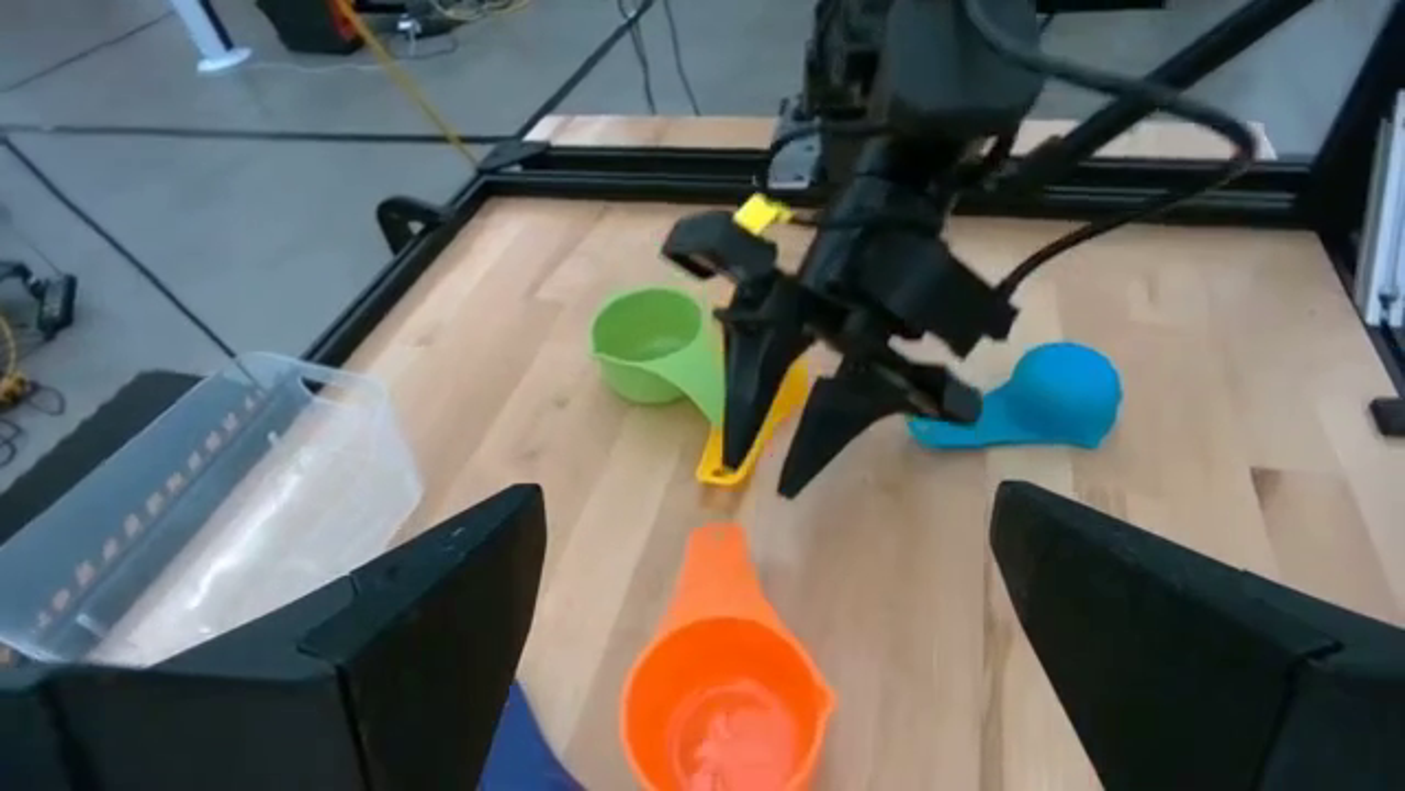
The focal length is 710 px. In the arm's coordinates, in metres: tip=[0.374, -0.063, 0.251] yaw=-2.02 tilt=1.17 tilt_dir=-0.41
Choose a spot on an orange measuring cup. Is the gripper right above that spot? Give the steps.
Orange measuring cup: pixel (729, 699)
Spot straight below the gripper: below the picture
Offset right in the picture ≈ -0.023 m
Offset up in the picture ≈ 0.088 m
Picture right, in the arm's axes = (cos(yaw), sin(yaw)) = (cos(-2.02), sin(-2.02)) = (-0.434, -0.901)
Picture up, in the arm's axes = (-sin(yaw), cos(yaw)) = (0.901, -0.434)
Move = offset right * picture right + offset up * picture up = -0.023 * (-0.434, -0.901) + 0.088 * (0.901, -0.434) = (0.089, -0.017) m
Goal = tip + move = (0.374, -0.063) + (0.089, -0.017) = (0.463, -0.080) m
Length of the move = sqrt(0.089^2 + (-0.017)^2) = 0.091 m
Lined up (within 0.02 m)? 0.091 >= 0.02, so no
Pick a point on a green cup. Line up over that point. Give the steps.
Green cup: pixel (655, 339)
Spot straight below the gripper: below the picture
Offset right in the picture ≈ -0.070 m
Offset up in the picture ≈ 0.337 m
Picture right, in the arm's axes = (cos(yaw), sin(yaw)) = (cos(-2.02), sin(-2.02)) = (-0.434, -0.901)
Picture up, in the arm's axes = (-sin(yaw), cos(yaw)) = (0.901, -0.434)
Move = offset right * picture right + offset up * picture up = -0.070 * (-0.434, -0.901) + 0.337 * (0.901, -0.434) = (0.334, -0.083) m
Goal = tip + move = (0.374, -0.063) + (0.334, -0.083) = (0.708, -0.146) m
Length of the move = sqrt(0.334^2 + (-0.083)^2) = 0.344 m
Already lined up (within 0.02 m)? 0.344 >= 0.02, so no
